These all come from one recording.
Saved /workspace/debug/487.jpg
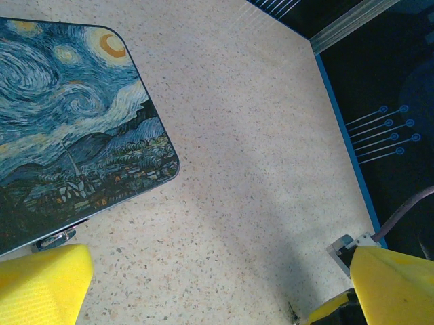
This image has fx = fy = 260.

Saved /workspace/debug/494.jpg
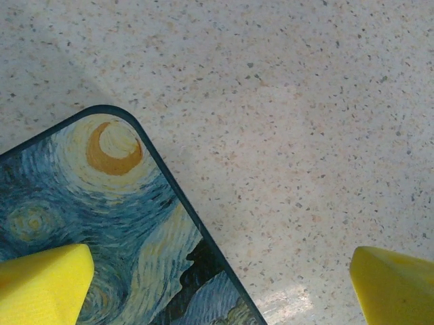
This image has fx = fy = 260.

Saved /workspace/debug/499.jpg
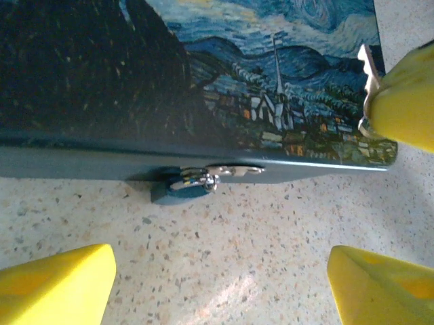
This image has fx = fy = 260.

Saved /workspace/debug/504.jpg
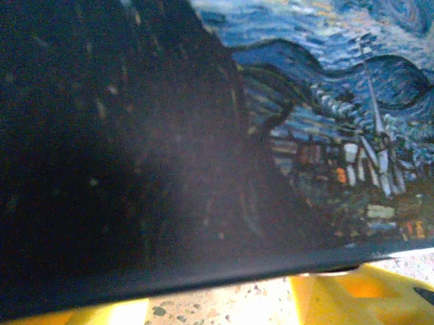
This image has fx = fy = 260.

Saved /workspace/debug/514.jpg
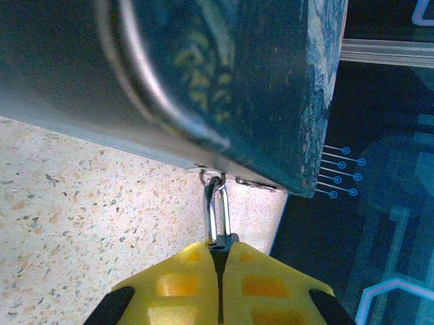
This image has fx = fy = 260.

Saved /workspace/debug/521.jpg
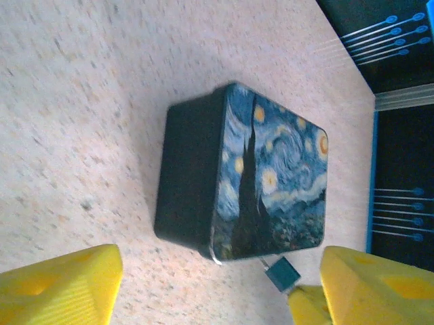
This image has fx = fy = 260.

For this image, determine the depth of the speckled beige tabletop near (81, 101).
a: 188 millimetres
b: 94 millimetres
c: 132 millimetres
a
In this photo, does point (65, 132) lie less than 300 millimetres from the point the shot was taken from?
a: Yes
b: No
a
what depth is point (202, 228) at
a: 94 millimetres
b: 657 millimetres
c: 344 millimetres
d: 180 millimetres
d
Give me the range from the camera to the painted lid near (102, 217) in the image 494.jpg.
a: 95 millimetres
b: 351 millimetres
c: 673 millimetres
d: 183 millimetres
a
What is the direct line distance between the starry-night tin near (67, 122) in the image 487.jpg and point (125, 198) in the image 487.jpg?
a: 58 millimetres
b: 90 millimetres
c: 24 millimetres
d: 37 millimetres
a
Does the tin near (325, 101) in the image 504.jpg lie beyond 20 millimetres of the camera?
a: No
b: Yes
b
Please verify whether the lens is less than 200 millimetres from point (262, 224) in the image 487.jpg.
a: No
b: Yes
a
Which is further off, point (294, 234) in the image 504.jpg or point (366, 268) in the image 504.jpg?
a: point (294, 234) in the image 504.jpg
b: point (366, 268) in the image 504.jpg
b
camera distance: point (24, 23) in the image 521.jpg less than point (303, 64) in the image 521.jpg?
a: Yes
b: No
a
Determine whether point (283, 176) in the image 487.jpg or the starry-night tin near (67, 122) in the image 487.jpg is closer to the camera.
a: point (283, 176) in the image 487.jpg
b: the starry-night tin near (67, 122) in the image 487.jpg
b
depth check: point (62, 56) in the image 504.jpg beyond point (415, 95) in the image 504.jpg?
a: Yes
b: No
b
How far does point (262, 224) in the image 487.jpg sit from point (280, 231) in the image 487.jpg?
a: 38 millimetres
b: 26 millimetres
a
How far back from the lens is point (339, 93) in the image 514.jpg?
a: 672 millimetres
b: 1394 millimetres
a
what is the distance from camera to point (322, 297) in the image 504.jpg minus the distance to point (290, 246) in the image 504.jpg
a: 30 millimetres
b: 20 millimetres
a
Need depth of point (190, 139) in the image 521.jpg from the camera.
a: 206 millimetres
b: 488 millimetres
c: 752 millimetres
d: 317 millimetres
a
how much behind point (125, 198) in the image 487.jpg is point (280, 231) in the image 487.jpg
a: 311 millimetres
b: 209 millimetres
b
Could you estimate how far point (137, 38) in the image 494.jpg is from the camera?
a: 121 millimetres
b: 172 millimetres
b
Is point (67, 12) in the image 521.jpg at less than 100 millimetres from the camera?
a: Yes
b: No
b
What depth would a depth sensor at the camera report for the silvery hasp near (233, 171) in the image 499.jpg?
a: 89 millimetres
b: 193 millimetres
a
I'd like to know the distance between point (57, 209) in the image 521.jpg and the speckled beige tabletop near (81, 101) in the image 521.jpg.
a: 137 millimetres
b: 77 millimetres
b
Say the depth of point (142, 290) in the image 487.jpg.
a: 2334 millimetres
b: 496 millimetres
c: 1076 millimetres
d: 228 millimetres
d
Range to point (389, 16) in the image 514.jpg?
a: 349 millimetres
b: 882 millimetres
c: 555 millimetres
c
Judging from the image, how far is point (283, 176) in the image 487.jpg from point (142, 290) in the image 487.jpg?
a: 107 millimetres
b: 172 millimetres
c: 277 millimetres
c
